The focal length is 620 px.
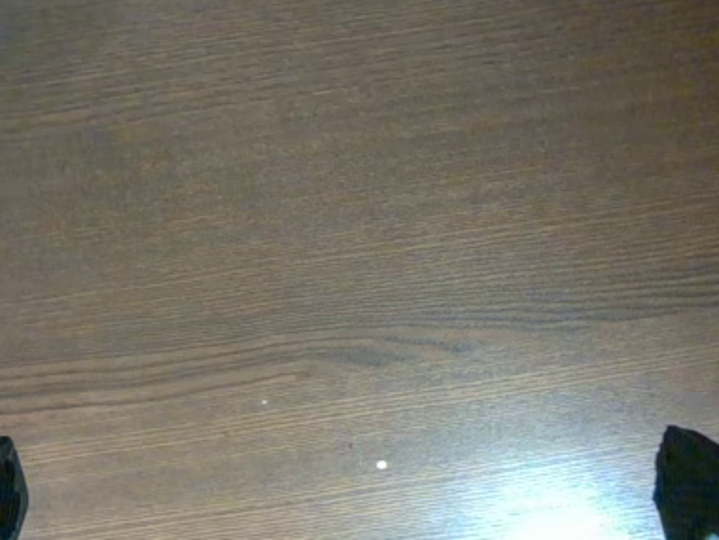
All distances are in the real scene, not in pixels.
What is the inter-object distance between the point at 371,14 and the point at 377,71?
3.7 centimetres

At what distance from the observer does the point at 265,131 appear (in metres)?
0.371

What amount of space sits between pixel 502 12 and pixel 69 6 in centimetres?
27.1

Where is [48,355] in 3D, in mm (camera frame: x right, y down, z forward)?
(-186, 51, 356)

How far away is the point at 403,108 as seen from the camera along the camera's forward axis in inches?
14.90

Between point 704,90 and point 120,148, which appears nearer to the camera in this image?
point 120,148

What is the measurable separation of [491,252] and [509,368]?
70 mm

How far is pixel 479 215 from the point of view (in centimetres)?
38.0

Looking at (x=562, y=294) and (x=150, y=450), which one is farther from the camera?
(x=562, y=294)

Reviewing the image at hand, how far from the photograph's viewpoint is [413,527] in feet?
1.221

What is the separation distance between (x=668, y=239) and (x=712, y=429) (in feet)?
0.385

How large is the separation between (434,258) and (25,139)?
10.24 inches

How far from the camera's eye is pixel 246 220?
0.368 metres

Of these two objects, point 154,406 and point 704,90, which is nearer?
point 154,406

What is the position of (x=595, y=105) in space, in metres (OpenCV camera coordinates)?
(0.146, -0.103, 0.389)

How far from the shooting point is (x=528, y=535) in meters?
0.378

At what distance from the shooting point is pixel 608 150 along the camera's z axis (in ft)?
1.274

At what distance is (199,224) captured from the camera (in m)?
0.366

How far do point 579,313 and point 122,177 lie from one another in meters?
0.291

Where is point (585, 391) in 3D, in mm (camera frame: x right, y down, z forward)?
(135, 73, 383)

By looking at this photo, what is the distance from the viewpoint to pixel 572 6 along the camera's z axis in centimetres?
38.9
